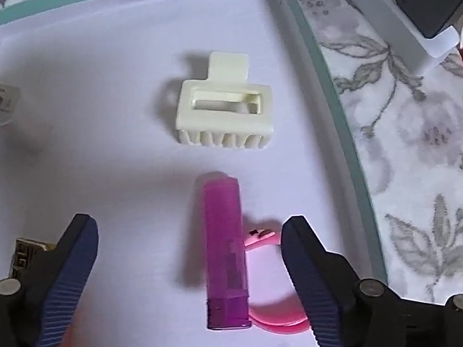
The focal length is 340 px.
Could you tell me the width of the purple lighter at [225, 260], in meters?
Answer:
About 0.020 m
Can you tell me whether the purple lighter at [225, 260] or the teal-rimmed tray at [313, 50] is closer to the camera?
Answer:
The purple lighter
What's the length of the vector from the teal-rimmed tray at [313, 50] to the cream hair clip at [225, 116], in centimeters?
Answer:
About 7.7 cm
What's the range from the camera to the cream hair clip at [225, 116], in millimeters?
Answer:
About 175 mm
